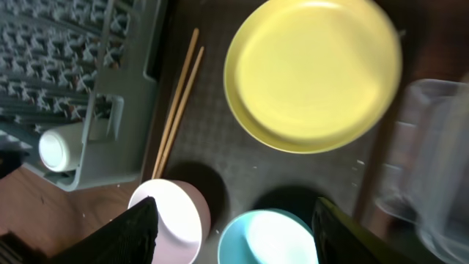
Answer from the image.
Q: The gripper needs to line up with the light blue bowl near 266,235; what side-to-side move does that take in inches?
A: 1.6 in right.
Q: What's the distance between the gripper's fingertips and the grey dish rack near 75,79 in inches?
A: Roughly 17.7 in.
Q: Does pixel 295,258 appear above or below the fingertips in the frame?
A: Below.
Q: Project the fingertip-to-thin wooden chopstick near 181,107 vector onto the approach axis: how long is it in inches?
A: Roughly 10.1 in.
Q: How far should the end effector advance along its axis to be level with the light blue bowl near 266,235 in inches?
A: Roughly 5.5 in.
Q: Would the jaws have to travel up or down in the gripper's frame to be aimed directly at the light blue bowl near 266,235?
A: Down.
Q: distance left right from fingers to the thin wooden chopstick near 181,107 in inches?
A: 3.0 in left.
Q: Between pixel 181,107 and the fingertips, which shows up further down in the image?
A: The fingertips.
